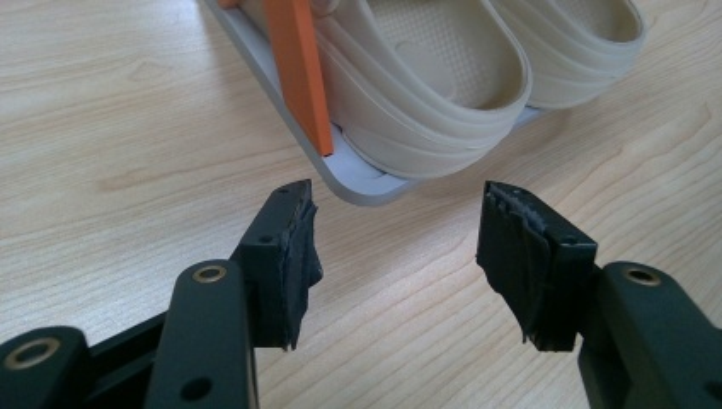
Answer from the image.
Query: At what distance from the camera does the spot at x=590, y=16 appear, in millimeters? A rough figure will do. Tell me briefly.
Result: Relative to the camera, the spot at x=590, y=16 sits at a depth of 239 mm.
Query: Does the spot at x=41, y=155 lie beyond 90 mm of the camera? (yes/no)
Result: yes
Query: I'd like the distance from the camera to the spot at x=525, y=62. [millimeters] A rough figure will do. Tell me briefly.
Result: The spot at x=525, y=62 has a depth from the camera of 172 mm.
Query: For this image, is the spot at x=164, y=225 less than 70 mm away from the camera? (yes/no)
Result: no
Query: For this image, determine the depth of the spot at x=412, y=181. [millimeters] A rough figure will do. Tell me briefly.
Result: The camera is separated from the spot at x=412, y=181 by 193 mm.
